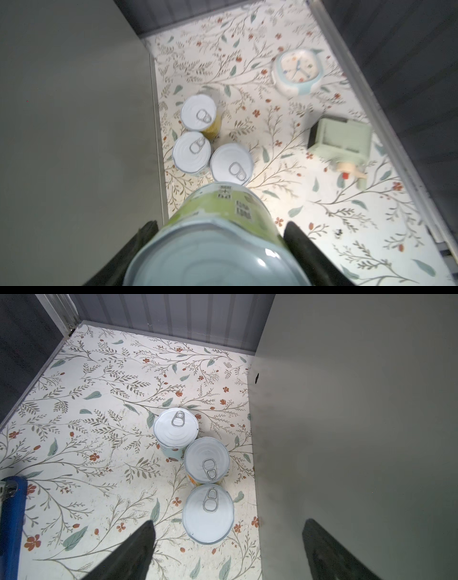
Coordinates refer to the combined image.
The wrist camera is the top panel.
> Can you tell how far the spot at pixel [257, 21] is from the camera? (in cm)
44.2
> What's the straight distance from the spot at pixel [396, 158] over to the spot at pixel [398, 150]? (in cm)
4.8
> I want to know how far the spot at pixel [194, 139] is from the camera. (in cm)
30.3
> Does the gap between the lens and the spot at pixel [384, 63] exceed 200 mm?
yes
